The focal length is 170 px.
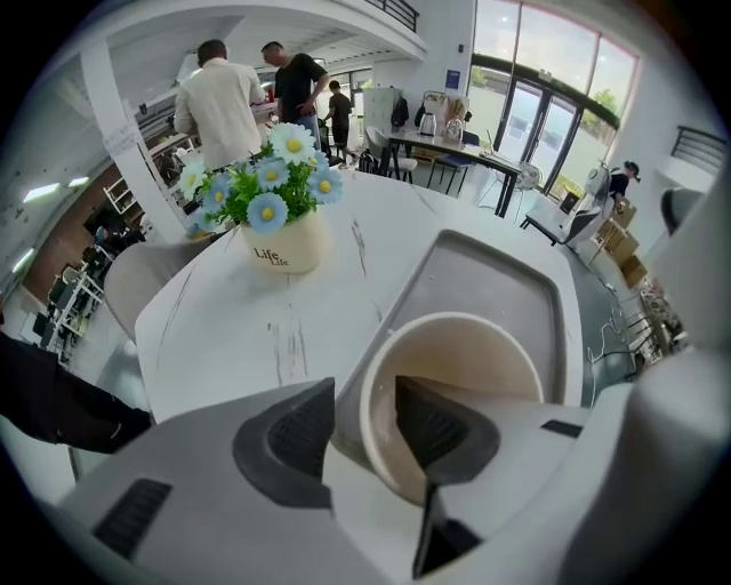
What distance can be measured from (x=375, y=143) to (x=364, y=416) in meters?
1.87

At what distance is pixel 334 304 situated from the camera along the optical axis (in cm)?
20.9

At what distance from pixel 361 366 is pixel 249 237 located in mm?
205

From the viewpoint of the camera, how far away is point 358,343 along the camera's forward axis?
180 mm

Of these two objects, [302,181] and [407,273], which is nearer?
[302,181]

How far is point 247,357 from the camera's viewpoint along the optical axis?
0.17 meters

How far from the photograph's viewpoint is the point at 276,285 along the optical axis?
8.95 inches

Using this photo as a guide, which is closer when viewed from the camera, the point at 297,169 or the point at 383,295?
the point at 297,169

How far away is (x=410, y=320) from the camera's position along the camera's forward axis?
18.4 cm

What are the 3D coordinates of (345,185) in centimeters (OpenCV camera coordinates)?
(-5.5, -28.9, 41.5)

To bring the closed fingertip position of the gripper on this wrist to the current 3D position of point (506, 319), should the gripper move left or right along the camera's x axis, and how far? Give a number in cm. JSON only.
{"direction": "right", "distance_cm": 16.9}

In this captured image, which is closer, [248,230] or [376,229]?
[248,230]

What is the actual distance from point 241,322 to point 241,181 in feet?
0.55

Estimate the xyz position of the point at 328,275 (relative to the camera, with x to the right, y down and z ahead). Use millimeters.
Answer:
(-53, -25, 236)

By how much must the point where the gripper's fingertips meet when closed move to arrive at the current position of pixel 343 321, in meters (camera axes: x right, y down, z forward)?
(-0.035, -0.021, 0.086)

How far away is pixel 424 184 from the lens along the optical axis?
212.9cm

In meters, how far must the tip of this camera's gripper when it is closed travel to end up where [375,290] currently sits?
0.12

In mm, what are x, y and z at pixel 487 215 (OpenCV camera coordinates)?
(293, -190, 346)

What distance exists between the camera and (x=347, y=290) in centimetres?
22.1

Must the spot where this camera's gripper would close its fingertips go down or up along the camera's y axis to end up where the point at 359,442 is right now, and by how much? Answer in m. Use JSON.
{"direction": "down", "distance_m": 0.070}

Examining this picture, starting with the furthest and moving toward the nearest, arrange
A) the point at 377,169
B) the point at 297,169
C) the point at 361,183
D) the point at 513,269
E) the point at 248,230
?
1. the point at 377,169
2. the point at 361,183
3. the point at 513,269
4. the point at 248,230
5. the point at 297,169

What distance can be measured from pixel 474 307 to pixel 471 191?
9.145ft

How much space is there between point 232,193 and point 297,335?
162 millimetres

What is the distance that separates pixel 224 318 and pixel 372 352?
20.5 cm

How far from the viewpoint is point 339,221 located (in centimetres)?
31.5

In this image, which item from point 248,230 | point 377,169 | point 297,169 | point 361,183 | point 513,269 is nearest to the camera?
point 297,169

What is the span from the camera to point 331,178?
0.15 meters
